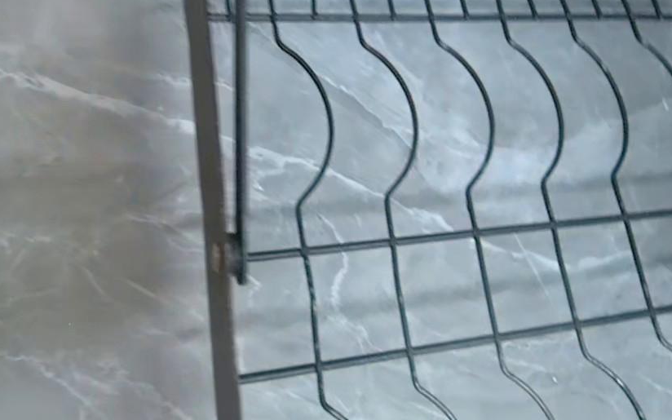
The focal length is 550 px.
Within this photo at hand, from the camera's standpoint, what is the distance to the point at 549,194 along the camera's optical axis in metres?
0.259

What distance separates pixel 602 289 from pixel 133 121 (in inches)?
8.38

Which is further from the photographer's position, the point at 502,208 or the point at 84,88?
the point at 502,208

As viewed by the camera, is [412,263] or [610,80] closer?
[412,263]

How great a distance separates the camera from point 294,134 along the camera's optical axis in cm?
23.1

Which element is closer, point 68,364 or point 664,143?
point 68,364

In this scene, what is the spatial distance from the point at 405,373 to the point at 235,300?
7.2cm

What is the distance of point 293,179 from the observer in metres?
0.226

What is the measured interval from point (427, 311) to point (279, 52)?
0.396ft

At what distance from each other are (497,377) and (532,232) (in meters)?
0.061

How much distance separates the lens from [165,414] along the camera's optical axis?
191 mm

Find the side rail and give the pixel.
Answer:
[230, 386]

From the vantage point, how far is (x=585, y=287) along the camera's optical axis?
254mm

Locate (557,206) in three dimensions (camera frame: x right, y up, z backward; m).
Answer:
(0.098, 0.002, -0.260)

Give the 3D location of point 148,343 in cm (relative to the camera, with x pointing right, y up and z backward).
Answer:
(-6.9, -4.5, -19.4)

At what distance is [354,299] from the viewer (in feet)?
0.726

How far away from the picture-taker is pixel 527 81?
0.891 ft

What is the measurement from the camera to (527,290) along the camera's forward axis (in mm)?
245
